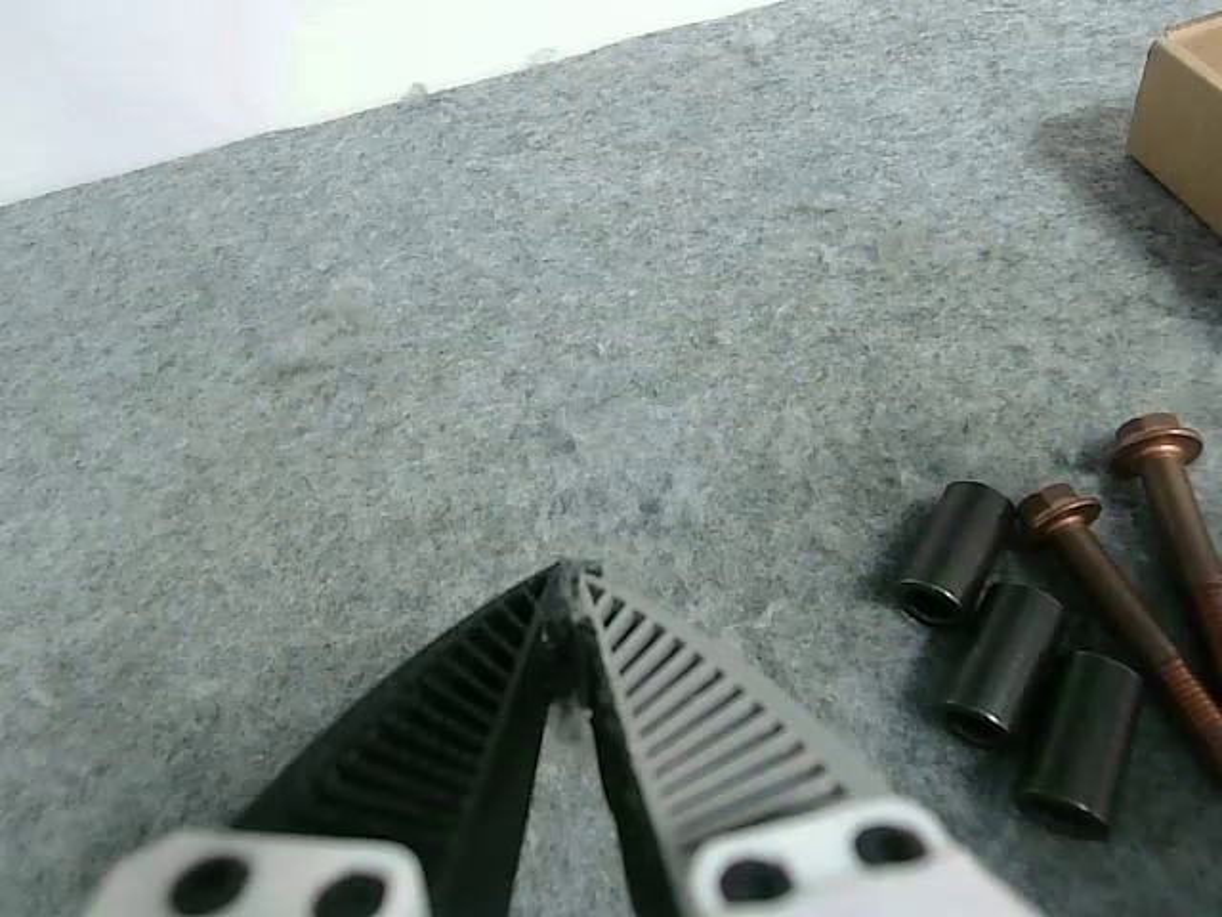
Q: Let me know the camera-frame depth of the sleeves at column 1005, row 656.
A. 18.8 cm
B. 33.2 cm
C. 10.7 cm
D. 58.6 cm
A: A. 18.8 cm
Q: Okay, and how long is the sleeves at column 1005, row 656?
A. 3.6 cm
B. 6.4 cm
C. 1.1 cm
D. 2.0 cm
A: A. 3.6 cm
